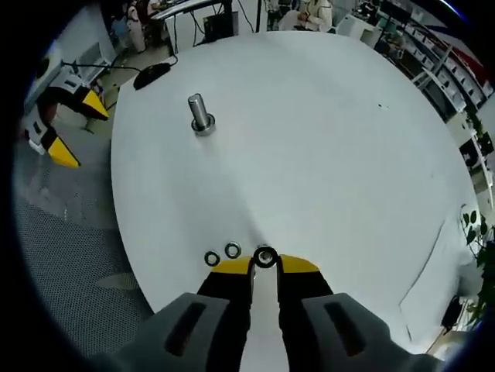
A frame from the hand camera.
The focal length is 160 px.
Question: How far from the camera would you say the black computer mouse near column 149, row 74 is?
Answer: 293 mm

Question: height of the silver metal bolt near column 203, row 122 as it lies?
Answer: 69 mm

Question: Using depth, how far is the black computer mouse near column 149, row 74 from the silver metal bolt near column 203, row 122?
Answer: 309 mm

